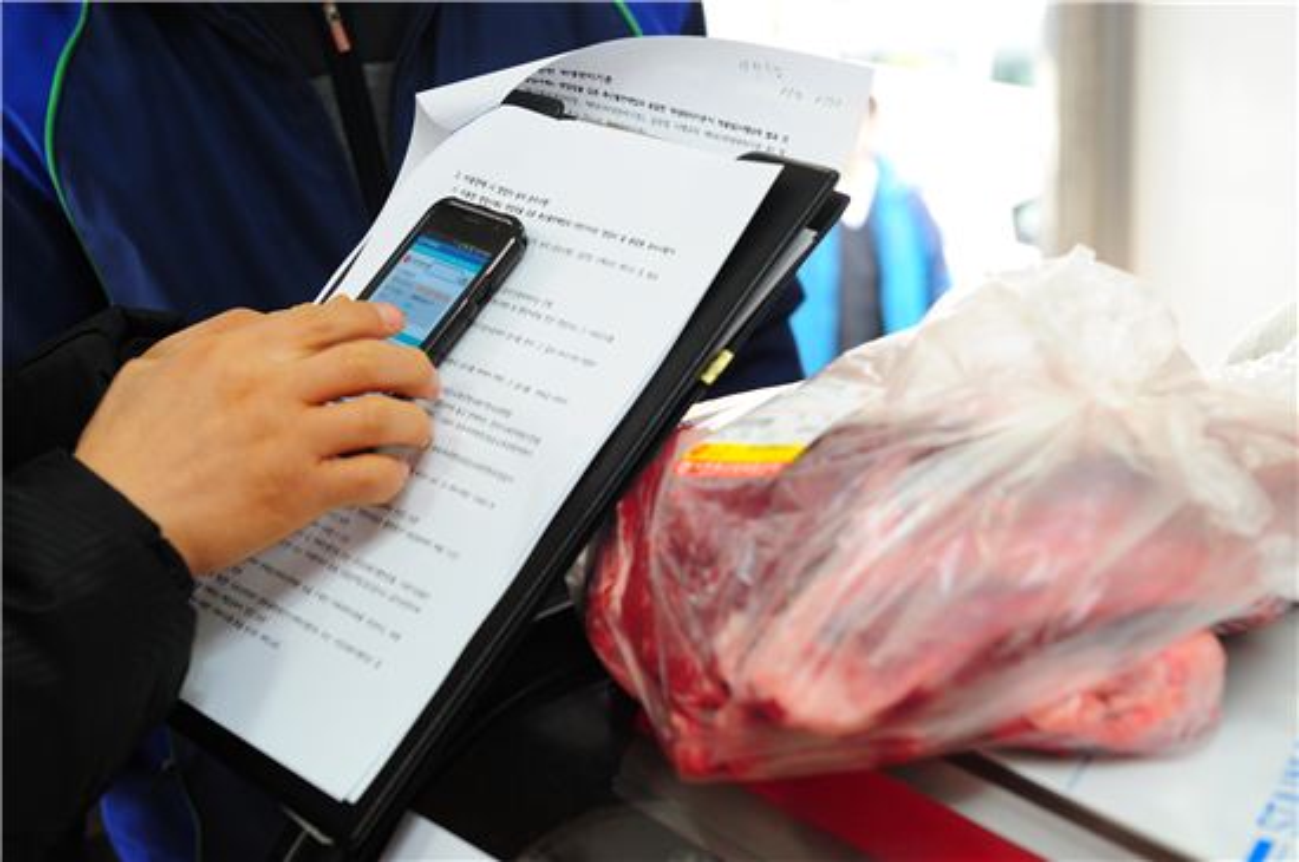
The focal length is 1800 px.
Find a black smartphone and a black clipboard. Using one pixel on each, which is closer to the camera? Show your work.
Black smartphone: pixel (447, 272), depth ≈ 73.3 cm
Black clipboard: pixel (570, 525), depth ≈ 65.9 cm
Depths: 65.9 < 73.3
Closer to the camera: black clipboard
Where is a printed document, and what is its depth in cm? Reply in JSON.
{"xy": [494, 445], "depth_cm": 68.4}
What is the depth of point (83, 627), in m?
0.613
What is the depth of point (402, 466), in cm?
68.4
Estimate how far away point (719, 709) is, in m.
0.601
